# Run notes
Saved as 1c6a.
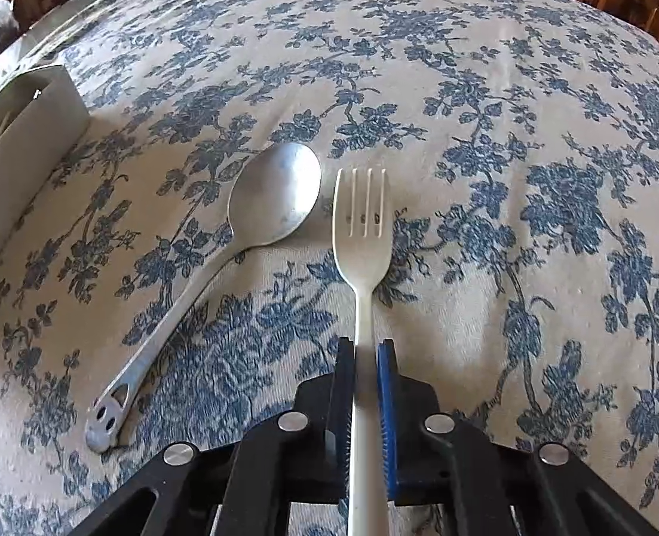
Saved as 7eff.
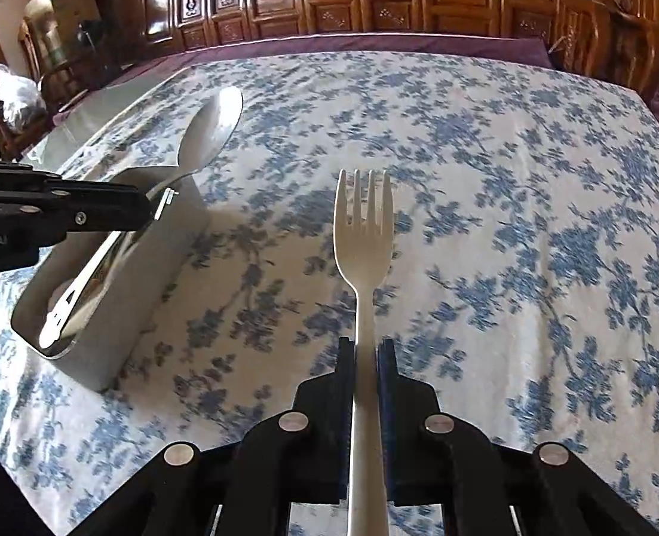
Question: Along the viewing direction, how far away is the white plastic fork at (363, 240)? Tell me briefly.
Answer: About 16.0 cm.

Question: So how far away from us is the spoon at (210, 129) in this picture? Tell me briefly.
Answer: Maybe 17.4 cm.

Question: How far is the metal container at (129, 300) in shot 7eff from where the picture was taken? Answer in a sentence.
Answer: That's 25.2 cm.

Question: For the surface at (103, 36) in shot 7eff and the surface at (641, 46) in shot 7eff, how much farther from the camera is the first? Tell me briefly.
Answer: Around 93.6 cm, I think.

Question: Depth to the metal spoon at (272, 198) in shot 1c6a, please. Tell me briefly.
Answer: Depth: 16.2 cm.

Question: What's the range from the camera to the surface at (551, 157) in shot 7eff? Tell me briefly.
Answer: 32.8 cm, roughly.

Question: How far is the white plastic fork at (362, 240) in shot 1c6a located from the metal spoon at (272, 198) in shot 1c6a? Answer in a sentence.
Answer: That's roughly 4.6 cm.

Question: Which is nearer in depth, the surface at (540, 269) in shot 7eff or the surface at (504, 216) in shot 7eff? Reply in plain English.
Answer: The surface at (540, 269) in shot 7eff, by the look of it.

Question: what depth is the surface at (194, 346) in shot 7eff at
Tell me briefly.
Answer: Looks like 25.4 cm.

